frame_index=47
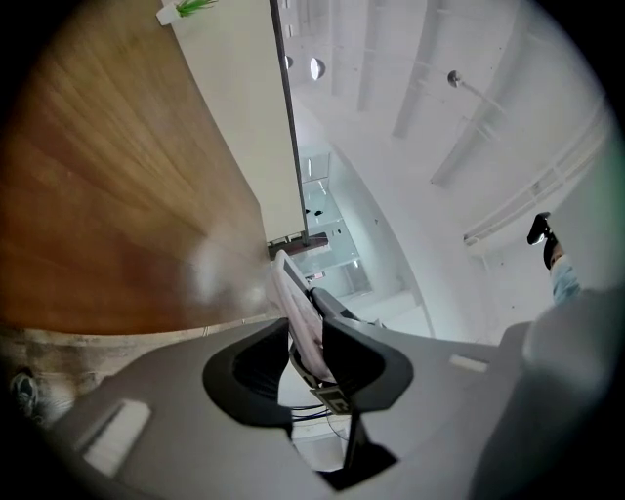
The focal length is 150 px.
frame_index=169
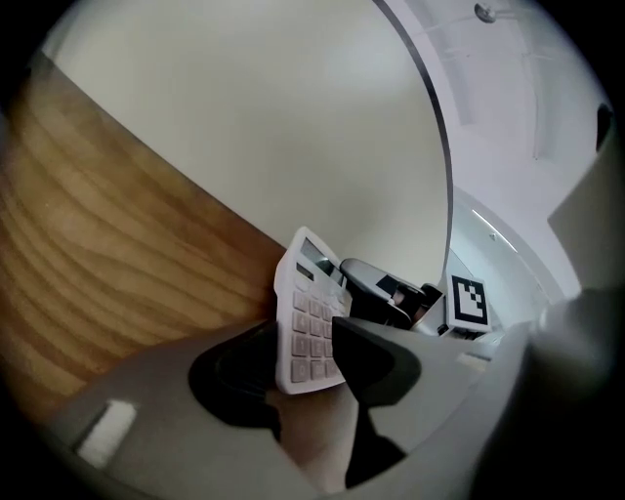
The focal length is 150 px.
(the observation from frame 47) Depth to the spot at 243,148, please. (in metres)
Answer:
0.49 m
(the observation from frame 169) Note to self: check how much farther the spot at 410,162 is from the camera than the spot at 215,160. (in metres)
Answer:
0.03 m
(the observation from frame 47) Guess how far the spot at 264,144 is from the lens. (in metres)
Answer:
0.51 m
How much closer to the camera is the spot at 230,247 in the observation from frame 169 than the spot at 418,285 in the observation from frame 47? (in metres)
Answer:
1.48 m
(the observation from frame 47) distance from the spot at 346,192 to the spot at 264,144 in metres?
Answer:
3.81 m
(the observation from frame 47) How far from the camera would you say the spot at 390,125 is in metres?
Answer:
2.32 m
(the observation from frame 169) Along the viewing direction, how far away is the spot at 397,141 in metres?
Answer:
0.13 m
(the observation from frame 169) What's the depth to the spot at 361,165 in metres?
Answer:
0.14 m
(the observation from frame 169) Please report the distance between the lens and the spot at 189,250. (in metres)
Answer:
0.09 m
